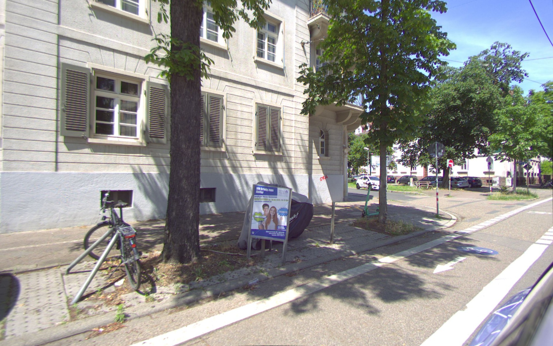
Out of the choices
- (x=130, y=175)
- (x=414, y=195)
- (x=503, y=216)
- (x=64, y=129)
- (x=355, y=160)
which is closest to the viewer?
(x=64, y=129)

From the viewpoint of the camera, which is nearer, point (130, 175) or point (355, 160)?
point (130, 175)

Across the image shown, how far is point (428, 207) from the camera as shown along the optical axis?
13464mm

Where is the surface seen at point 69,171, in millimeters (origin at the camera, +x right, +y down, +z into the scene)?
(-4882, 30, 6860)

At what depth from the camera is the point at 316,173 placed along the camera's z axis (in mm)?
12939

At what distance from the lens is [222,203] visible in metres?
9.50

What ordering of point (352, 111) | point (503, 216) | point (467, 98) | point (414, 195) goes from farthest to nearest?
1. point (467, 98)
2. point (414, 195)
3. point (352, 111)
4. point (503, 216)

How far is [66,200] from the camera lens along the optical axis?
681cm

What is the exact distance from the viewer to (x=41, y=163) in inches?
257

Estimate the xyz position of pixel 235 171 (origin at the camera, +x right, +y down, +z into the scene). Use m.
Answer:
(-1.29, 0.06, 9.90)

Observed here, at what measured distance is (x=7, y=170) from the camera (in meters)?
6.13

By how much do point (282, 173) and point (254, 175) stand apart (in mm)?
1377

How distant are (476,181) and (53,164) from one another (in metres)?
42.1

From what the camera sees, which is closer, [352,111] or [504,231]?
[504,231]

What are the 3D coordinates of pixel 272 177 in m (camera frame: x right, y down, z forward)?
(0.00, 0.30, 10.98)

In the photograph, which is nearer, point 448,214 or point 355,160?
point 448,214

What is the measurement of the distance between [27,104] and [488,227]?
12.5 metres

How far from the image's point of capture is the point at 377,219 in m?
8.61

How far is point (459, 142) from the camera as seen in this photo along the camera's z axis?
89.3 ft

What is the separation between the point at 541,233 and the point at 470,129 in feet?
77.3

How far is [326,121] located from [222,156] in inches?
234

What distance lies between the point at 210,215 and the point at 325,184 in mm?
6379

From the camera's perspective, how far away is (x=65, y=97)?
674cm
